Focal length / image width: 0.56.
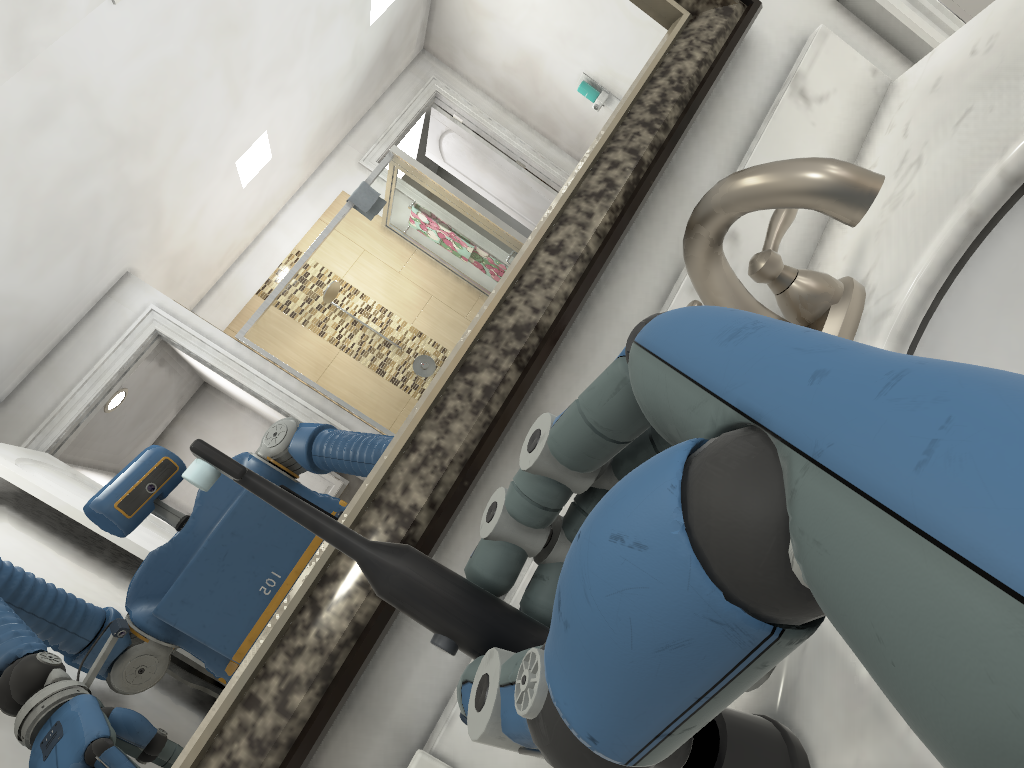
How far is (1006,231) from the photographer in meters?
0.404

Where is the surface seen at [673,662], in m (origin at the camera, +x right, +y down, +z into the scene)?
(0.032, 0.055, 0.116)

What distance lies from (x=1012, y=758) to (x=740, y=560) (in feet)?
0.142

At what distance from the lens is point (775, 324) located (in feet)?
0.454

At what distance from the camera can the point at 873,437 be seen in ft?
0.292

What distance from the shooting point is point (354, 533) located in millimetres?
246

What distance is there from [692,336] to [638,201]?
37.0 cm

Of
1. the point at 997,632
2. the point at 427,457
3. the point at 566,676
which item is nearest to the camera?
the point at 997,632

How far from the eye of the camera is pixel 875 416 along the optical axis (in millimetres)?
91

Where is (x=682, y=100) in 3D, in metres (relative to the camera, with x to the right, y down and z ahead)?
(0.155, -0.258, 0.535)

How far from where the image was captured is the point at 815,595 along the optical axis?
0.313 feet

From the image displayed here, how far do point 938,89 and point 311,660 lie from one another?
2.260 feet

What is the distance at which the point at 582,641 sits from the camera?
130mm

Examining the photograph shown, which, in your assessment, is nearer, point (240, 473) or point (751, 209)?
point (240, 473)

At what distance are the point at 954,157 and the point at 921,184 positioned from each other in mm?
26

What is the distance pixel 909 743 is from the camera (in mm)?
227

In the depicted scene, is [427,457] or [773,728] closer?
[773,728]

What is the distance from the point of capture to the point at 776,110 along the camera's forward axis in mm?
582

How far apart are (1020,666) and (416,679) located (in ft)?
1.303

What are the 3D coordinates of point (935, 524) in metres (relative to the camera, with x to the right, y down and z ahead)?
(0.054, 0.018, 0.075)

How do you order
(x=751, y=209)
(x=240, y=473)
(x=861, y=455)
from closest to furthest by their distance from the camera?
(x=861, y=455) < (x=240, y=473) < (x=751, y=209)

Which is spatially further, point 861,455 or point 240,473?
point 240,473

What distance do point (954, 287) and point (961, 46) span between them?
29.5cm
